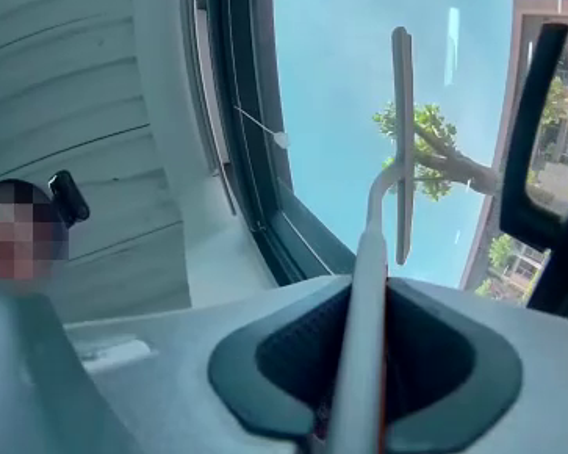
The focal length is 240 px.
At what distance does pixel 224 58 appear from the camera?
51.1 cm

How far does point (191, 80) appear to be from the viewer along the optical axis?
1.074 metres

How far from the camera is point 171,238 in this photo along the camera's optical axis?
73.01 inches

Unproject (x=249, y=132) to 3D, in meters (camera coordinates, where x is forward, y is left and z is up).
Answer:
(0.622, 0.101, 0.244)

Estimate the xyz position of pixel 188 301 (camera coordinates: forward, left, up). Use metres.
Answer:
(2.199, 0.838, -0.654)

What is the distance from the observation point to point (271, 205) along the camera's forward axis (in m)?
0.797

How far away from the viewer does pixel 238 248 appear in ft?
2.725

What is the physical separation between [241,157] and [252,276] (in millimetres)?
332

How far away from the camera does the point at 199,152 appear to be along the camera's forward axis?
4.322ft

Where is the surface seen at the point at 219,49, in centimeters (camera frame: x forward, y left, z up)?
(49.8, 18.8, 41.0)

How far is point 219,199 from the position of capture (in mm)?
1112

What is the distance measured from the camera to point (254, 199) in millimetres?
739

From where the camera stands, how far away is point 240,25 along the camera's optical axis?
47.2 cm
